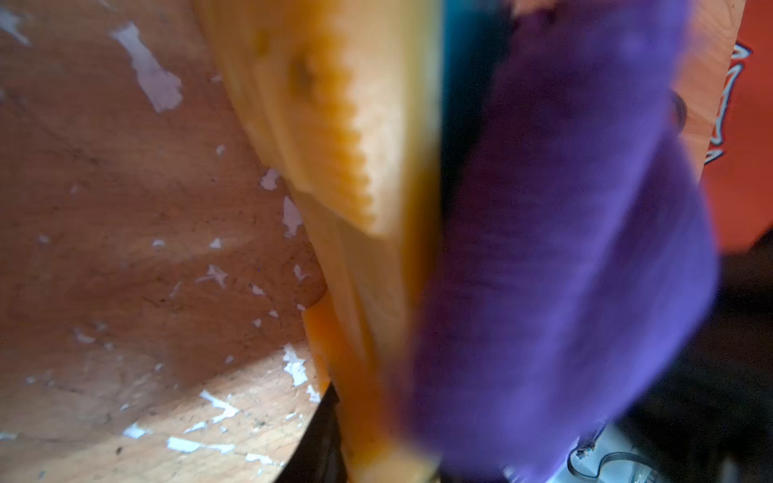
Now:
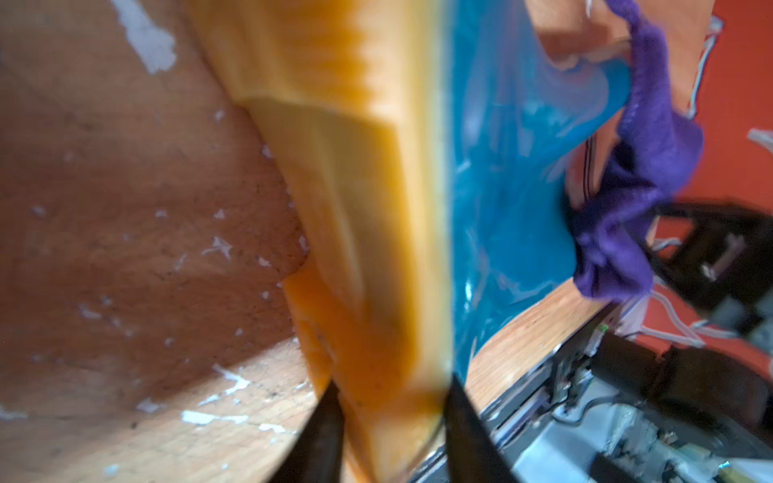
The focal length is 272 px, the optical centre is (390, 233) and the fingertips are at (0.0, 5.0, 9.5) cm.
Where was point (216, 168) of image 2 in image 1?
[215, 199]
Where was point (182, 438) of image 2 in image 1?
[166, 465]
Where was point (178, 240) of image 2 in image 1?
[174, 269]
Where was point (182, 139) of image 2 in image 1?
[183, 172]
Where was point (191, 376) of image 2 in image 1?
[179, 402]
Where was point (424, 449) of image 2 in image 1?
out of view
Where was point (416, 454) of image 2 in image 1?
out of view
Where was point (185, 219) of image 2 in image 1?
[182, 248]
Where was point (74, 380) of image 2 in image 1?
[64, 402]
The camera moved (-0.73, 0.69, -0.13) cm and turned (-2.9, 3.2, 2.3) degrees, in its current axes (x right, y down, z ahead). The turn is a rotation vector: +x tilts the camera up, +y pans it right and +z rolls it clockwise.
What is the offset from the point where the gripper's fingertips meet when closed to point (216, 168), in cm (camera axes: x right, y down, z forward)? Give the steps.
Same point in image 1: (215, 199)
Lens distortion: small
Corrected for the turn = (215, 199) rotated by (2.9, -3.2, -2.3) degrees = (190, 191)
Parallax in x = 190 - 216 = -26 px
Pixels from centre = 190 - 390 = -200 px
Depth = (focal length · move right - pixels from centre · move ahead) / parallax = (272 · (-0.73) - (-200) · (-0.13)) / (-26) = (-198.56 - 26) / (-26) = -224.56 / (-26) = 8.6 cm
Right of the camera = (x - centre x) · depth / focal length = (216 - 390) · 8.6 / 272 = -5.5 cm
Down from the camera = (y - centre y) · depth / focal length = (168 - 233) · 8.6 / 272 = -2.1 cm
Offset = (right, down, depth) - fingertips = (-5.5, -2.1, 8.6) - (0.0, 5.0, 9.5) = (-5.5, -7.1, -0.9) cm
Would the fingertips close on that exact spot? no
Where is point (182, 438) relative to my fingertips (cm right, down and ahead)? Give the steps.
Same point in image 1: (166, 465)
Lens distortion: small
Corrected for the turn = (166, 465) rotated by (2.9, -3.2, -2.3) degrees = (159, 461)
Parallax in x = 159 - 182 = -23 px
Pixels from centre = 159 - 390 = -231 px
Depth = (focal length · move right - pixels from centre · move ahead) / parallax = (272 · (-0.73) - (-231) · (-0.13)) / (-23) = (-198.56 - 30.03) / (-23) = -228.59 / (-23) = 9.9 cm
Right of the camera ≈ -7.7 cm
Down from the camera ≈ 7.1 cm
Offset = (right, down, depth) - fingertips = (-7.7, 7.1, 9.9) - (0.0, 5.0, 9.5) = (-7.7, 2.1, 0.4) cm
Would the fingertips close on that exact spot? no
